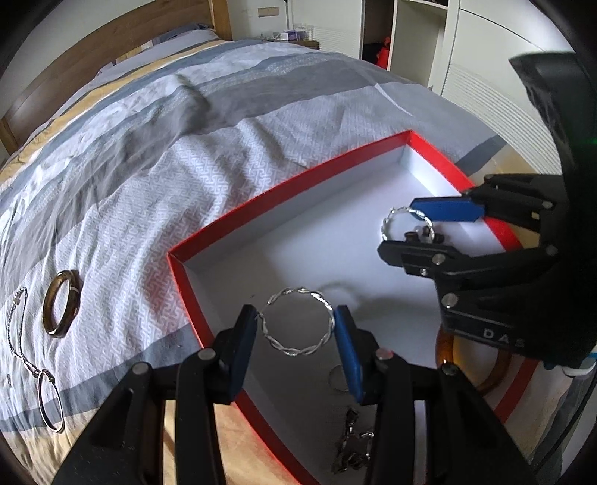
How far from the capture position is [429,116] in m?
0.230

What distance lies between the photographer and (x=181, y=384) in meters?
0.058

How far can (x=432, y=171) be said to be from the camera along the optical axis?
0.159 m

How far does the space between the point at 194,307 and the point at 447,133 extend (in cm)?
31.3

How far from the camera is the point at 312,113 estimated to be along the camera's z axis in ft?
0.740

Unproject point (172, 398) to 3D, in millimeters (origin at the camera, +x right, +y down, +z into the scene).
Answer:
(-46, 54, 63)

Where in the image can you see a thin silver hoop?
[50, 399]

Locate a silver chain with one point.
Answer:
(16, 328)

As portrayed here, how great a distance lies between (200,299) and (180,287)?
0.058ft

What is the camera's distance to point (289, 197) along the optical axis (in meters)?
0.140

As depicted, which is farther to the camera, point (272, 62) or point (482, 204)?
point (272, 62)

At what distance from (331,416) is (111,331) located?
0.159 meters

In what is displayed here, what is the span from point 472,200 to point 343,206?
93 mm

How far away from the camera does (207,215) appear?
0.161m

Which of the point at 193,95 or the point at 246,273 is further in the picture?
the point at 193,95

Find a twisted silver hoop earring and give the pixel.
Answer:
(298, 324)

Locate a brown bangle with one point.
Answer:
[62,304]

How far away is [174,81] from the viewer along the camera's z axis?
37.8 centimetres

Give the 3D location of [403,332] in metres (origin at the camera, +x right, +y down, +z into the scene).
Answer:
(0.066, 0.050, 0.122)

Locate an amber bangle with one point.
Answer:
[485, 373]

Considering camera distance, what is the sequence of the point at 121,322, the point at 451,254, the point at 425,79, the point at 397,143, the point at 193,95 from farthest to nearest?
the point at 425,79 > the point at 193,95 > the point at 397,143 > the point at 121,322 > the point at 451,254

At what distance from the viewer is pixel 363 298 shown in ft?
0.438
